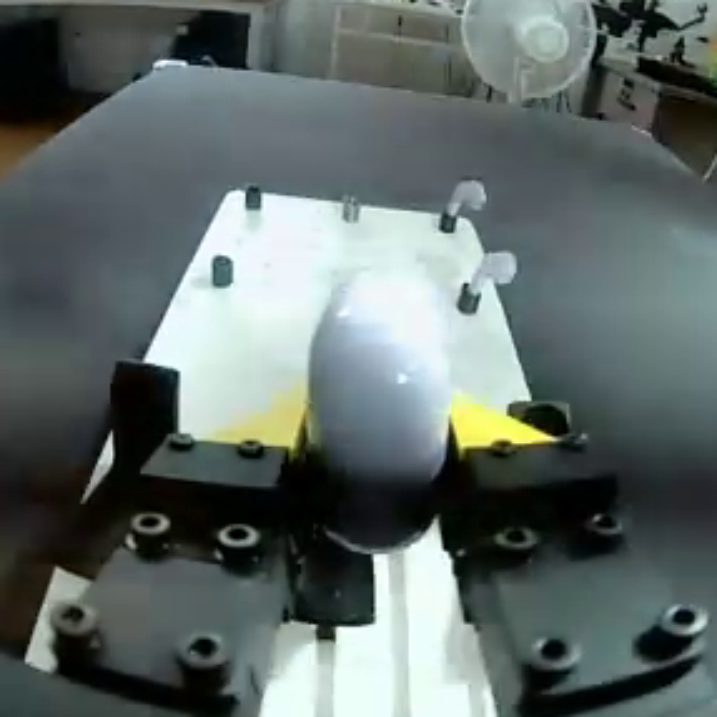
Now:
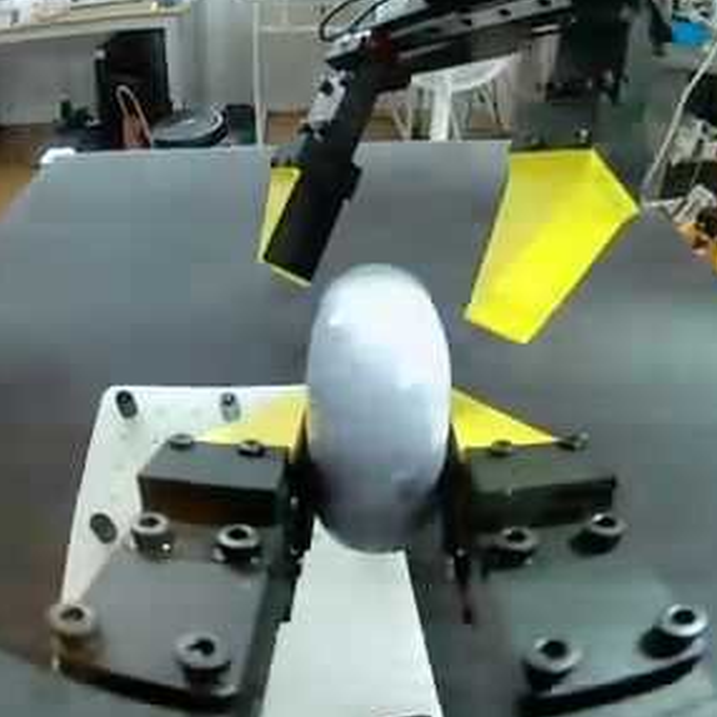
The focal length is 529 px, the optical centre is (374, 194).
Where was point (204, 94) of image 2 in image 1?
hidden
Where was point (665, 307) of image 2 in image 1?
[715, 235]
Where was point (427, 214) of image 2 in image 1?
[511, 145]
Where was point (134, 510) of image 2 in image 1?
[251, 270]
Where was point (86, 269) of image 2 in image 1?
[205, 131]
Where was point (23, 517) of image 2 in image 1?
[127, 274]
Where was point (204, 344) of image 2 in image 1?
[320, 184]
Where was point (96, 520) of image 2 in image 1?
[216, 264]
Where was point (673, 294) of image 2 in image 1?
out of view
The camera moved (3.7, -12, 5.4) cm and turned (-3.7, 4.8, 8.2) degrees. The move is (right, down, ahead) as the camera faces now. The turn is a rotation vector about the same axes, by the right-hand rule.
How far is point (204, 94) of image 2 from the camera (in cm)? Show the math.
Match in image 1: hidden, so can't triangulate
Depth ~ 254.5 cm
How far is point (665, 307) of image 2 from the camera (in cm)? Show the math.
Match in image 1: (715, 235)
Lens distortion: too large to triangulate
Depth ~ 36.8 cm
